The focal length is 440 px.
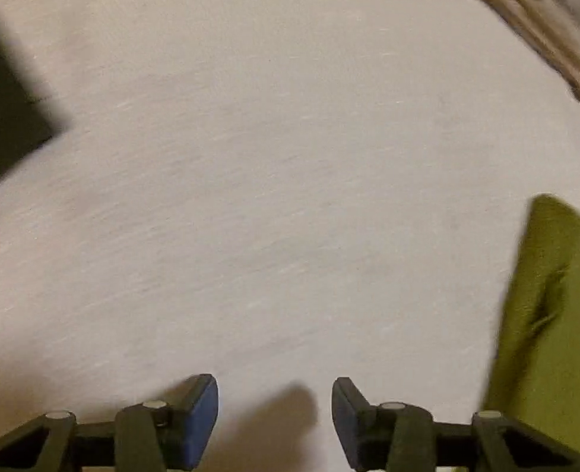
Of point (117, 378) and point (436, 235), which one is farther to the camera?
point (436, 235)

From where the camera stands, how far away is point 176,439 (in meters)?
0.097

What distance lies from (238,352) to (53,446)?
9.8 centimetres

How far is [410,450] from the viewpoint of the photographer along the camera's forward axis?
0.261ft

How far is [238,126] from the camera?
0.206 metres

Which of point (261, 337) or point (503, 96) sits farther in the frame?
point (503, 96)

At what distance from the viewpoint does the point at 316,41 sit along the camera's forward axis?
0.838 feet

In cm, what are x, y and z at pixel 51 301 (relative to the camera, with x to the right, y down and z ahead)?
(-8.3, 2.1, 14.0)

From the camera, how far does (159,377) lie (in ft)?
0.491

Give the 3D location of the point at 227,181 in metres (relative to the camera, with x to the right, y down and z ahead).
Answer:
(-0.027, -0.024, 0.193)

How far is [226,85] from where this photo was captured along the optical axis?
8.33 inches

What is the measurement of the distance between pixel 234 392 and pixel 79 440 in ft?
0.267

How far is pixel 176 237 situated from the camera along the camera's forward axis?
0.566 ft

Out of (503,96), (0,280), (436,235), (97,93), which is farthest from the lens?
(503,96)

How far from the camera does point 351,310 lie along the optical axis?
7.88 inches

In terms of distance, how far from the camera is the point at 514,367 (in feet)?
0.780

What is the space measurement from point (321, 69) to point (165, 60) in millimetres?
91

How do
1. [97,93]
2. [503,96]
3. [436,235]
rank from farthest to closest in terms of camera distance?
[503,96] → [436,235] → [97,93]

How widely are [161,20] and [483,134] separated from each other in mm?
237

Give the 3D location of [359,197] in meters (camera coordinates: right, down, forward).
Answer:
(0.035, -0.020, 0.227)

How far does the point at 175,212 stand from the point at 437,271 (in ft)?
0.470

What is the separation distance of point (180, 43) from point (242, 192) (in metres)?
0.088

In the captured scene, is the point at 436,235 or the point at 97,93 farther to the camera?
the point at 436,235
